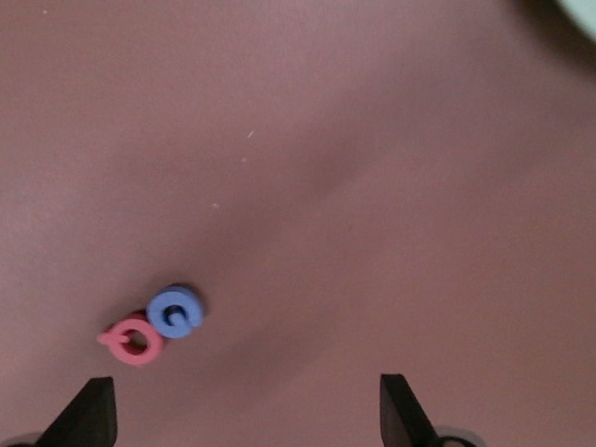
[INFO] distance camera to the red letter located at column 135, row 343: 29 centimeters
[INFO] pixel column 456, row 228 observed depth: 28 centimeters
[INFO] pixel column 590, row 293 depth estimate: 30 centimeters
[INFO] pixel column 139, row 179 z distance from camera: 26 centimeters
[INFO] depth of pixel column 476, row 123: 27 centimeters
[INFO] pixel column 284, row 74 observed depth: 25 centimeters
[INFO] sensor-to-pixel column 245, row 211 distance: 27 centimeters
